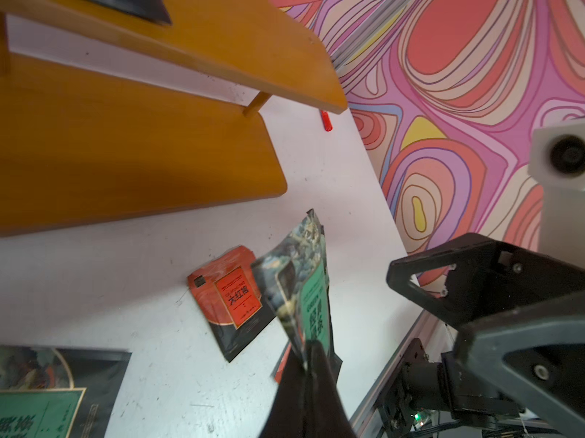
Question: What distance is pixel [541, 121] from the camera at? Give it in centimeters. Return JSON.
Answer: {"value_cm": 47.8}

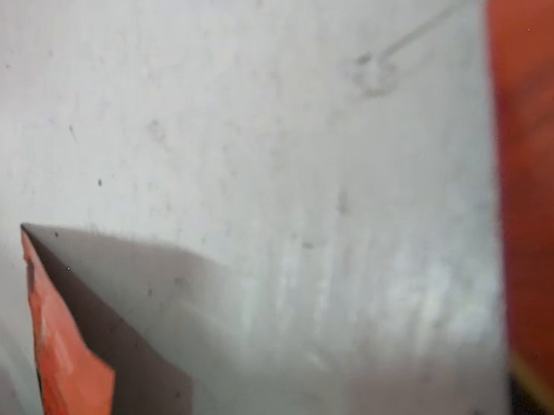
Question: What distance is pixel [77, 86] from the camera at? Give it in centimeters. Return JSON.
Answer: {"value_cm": 9.7}

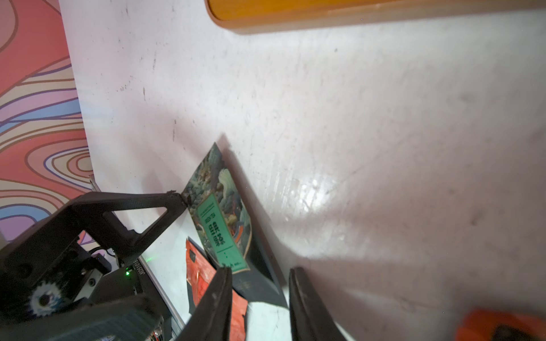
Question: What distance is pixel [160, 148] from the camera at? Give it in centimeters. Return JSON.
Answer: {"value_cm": 17.4}

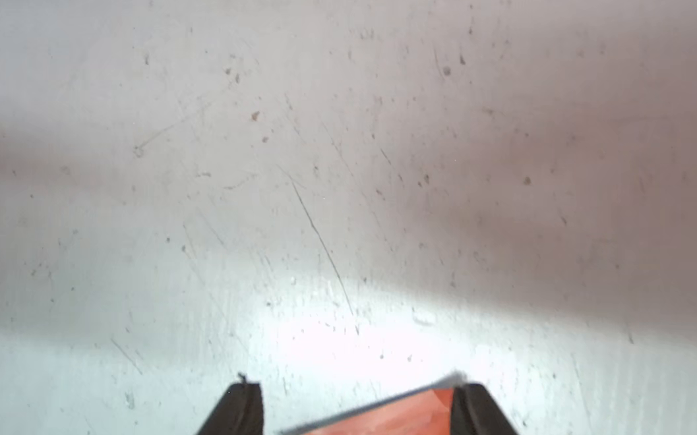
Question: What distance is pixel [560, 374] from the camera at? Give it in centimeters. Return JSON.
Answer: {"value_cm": 15.8}

